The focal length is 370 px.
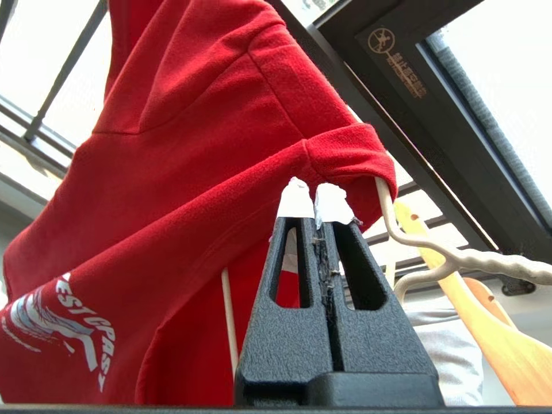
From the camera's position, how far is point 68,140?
954 mm

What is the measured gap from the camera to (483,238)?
33.56 inches

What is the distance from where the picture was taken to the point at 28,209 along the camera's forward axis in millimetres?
1083

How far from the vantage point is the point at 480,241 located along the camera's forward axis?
848mm

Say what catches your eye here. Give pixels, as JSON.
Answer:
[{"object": "thin wire hanger", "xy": [462, 262]}]
